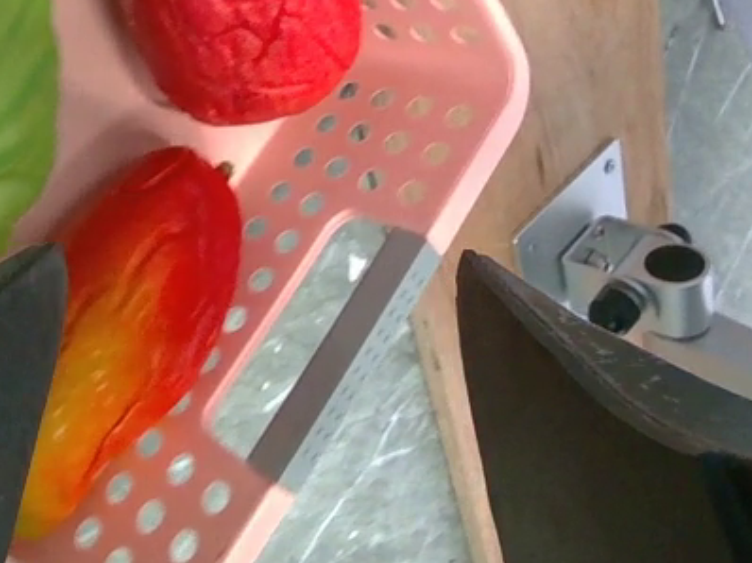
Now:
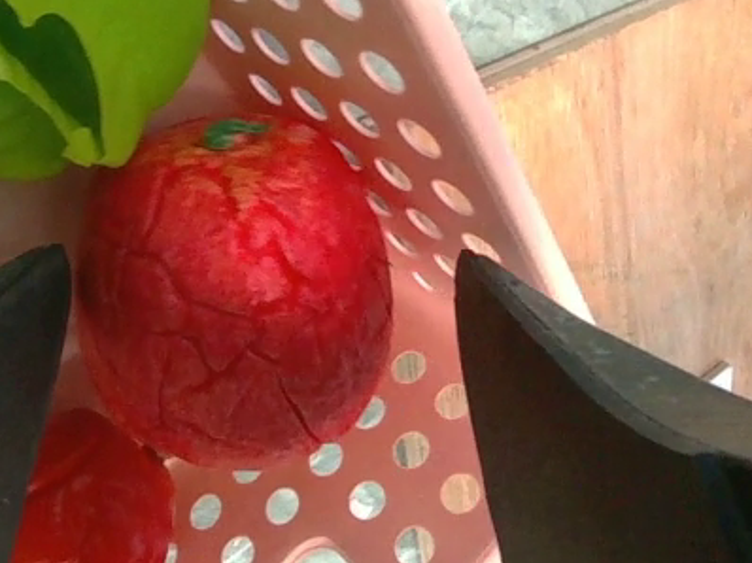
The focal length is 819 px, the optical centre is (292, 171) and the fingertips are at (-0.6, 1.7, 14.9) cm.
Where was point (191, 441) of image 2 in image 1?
[271, 95]
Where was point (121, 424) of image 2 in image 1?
[209, 118]
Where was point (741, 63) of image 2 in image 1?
out of view
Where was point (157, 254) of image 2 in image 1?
out of view
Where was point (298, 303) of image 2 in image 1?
out of view
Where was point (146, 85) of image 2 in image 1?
out of view
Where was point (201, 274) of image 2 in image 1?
out of view
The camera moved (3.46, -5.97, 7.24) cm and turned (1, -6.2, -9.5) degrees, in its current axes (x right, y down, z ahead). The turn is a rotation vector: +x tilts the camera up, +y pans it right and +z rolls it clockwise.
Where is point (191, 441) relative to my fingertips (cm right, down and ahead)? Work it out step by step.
In image 1: (271, 95)
Lens distortion: small
Corrected for the turn = (271, 95) rotated by (-1, 6.2, 9.5) degrees = (371, 114)
Disparity in y = 114 - 441 = -327 px
Pixels from centre = 114 - 171 = -57 px
Depth = (focal length * move down - pixels from centre * move ahead) / disparity = (819 * (-5.97) - (-57) * 7.24) / (-327) = (-4889.43 - (-412.68)) / (-327) = -4476.75 / (-327) = 13.7 cm
Right of the camera = (x - centre x) * depth / focal length = (191 - 292) * 13.7 / 819 = -1.7 cm
Down from the camera = (y - centre y) * depth / focal length = (441 - 171) * 13.7 / 819 = 4.5 cm
Offset = (right, down, depth) - fingertips = (-1.7, 4.5, 13.7) - (-0.6, 1.7, 14.9) = (-1.1, 2.8, -1.2) cm
Between the fingers? maybe
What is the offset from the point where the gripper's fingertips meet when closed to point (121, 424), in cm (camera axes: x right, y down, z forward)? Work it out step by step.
In image 1: (209, 118)
Lens distortion: small
Corrected for the turn = (209, 118) rotated by (-1, 6.2, 9.5) degrees = (306, 127)
Disparity in y = 127 - 424 = -297 px
Pixels from centre = 127 - 171 = -44 px
Depth = (focal length * move down - pixels from centre * move ahead) / disparity = (819 * (-5.97) - (-44) * 7.24) / (-297) = (-4889.43 - (-318.56)) / (-297) = -4570.87 / (-297) = 15.4 cm
Right of the camera = (x - centre x) * depth / focal length = (121 - 292) * 15.4 / 819 = -3.2 cm
Down from the camera = (y - centre y) * depth / focal length = (424 - 171) * 15.4 / 819 = 4.8 cm
Offset = (right, down, depth) - fingertips = (-3.2, 4.8, 15.4) - (-0.6, 1.7, 14.9) = (-2.6, 3.1, 0.5) cm
Between the fingers? no
